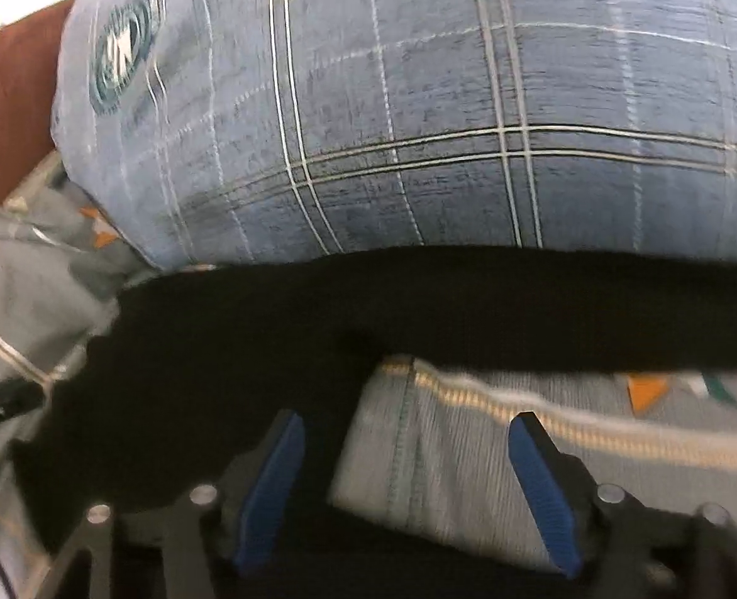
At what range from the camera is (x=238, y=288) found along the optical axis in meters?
0.294

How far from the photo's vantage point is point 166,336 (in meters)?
0.272

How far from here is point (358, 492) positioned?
0.511 ft

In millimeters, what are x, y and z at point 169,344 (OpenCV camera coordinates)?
(-152, 33, 264)

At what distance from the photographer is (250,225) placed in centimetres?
32.4

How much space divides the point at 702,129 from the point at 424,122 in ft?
0.607

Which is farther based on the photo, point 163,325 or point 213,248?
point 213,248

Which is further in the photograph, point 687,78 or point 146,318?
point 146,318

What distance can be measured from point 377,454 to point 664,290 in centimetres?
20.1

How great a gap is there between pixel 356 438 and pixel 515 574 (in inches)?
3.87

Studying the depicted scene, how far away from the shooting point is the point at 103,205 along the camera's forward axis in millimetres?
399

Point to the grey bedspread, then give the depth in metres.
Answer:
(458,462), 0.154 metres

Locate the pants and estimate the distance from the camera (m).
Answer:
(282, 324), 0.239 m

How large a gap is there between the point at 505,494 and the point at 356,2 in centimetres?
30.6

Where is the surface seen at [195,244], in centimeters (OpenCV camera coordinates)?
(-17.4, -5.5, 35.8)

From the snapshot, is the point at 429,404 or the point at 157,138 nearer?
the point at 429,404

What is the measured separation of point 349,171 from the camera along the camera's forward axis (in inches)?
10.48

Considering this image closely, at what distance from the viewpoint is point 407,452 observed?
165 millimetres

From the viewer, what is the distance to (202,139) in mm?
303
